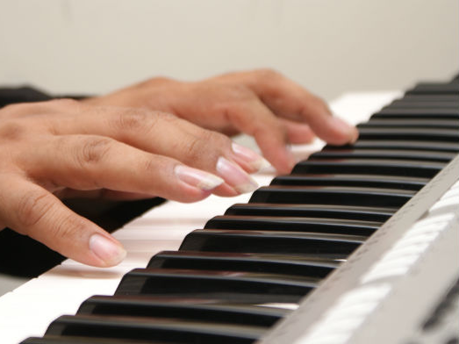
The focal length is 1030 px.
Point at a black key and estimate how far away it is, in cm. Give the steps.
Pixel: (182, 310)
Opposite edges: (81, 304), (286, 315)
Apparent size = √((286 − 81)² + (315 − 304)²) = 205 px
True size ≈ 7.8 cm
Distance = focal length × true size ÷ apparent size = 1030 × 7.8 ÷ 205 = 39.2 cm
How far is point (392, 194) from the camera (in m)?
0.496
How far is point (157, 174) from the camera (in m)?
0.482
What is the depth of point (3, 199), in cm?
49.5
